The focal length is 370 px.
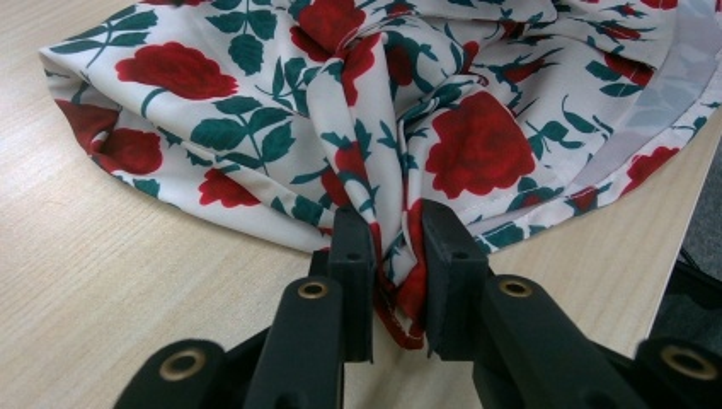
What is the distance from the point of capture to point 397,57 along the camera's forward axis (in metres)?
0.108

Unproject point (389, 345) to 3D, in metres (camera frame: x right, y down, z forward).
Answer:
(0.007, 0.033, 0.087)

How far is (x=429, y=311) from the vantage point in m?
0.083

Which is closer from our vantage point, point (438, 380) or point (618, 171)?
point (438, 380)

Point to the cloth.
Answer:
(477, 135)

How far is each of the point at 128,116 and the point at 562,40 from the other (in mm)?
184

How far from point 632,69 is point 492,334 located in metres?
0.163

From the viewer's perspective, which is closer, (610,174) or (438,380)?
(438,380)

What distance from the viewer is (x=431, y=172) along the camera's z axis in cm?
10.5

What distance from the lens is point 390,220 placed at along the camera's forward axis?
9.3cm

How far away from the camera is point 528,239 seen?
0.333 ft

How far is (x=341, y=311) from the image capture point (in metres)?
0.063

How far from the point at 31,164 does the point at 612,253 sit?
0.210 meters

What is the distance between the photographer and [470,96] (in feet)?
0.392

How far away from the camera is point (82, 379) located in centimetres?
9.9

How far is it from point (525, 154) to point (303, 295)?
8.8cm

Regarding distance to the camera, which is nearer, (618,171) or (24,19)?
(618,171)

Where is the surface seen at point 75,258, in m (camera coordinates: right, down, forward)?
(-0.093, 0.017, 0.119)
